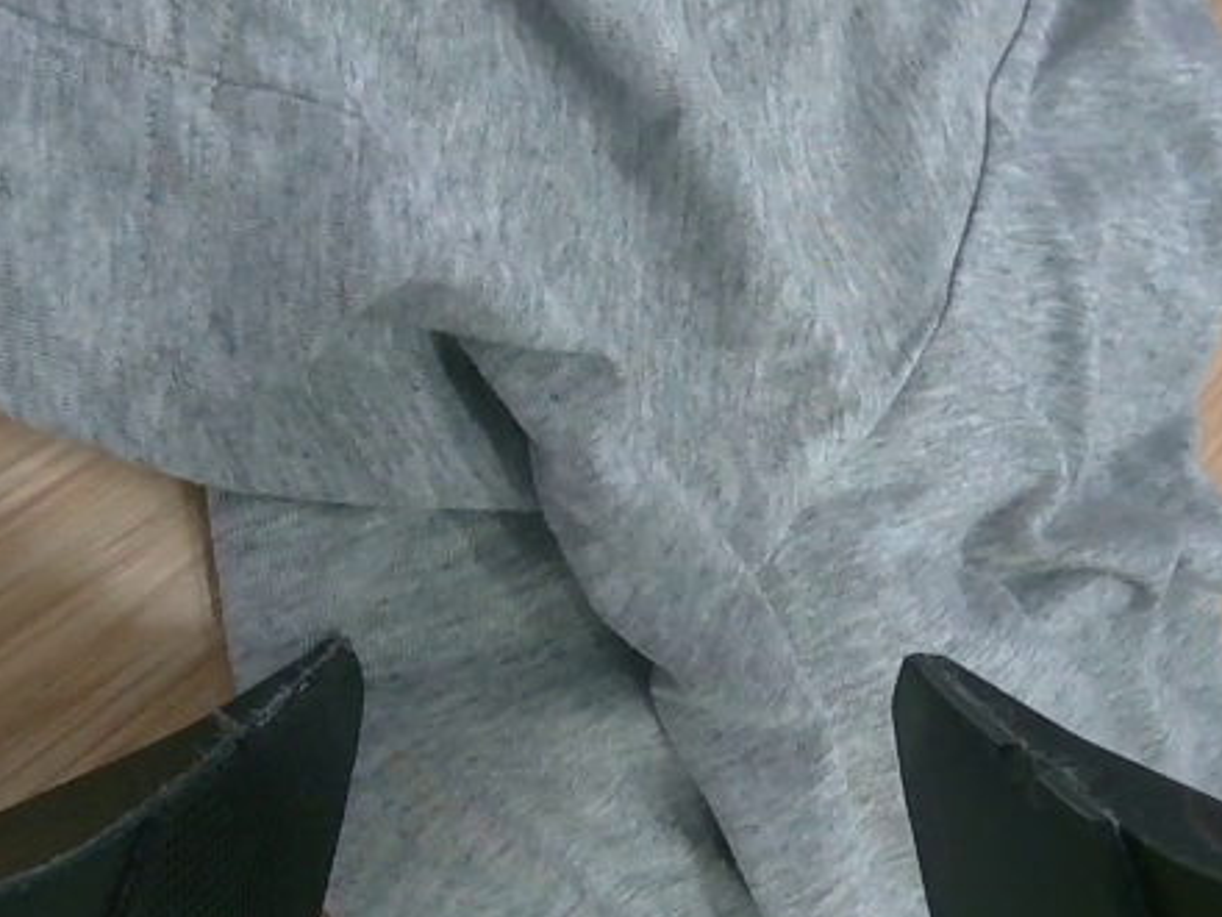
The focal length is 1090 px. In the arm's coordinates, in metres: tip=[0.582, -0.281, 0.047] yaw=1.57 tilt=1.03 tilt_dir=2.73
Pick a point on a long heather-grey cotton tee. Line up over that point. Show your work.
Long heather-grey cotton tee: at (684, 279)
Going straight down, the gripper lands at: (549, 655)
Error right in the image ≈ 0.019 m
Error up in the image ≈ 0.059 m
Image right, in the arm's axes = (cos(yaw), sin(yaw)) = (cos(1.57), sin(1.57)) = (0.001, 1.000)
Image up, in the arm's axes = (-sin(yaw), cos(yaw)) = (-1.000, 0.001)
Move = error right × image right + error up × image up = 0.019 × (0.001, 1.000) + 0.059 × (-1.000, 0.001) = (-0.059, 0.019) m
Target = tip + move = (0.582, -0.281) + (-0.059, 0.019) = (0.523, -0.262) m
Distance to move = √((-0.059)² + 0.019²) = 0.062 m
Already lined up (within 0.02 m)? 0.062 ≥ 0.02, so no
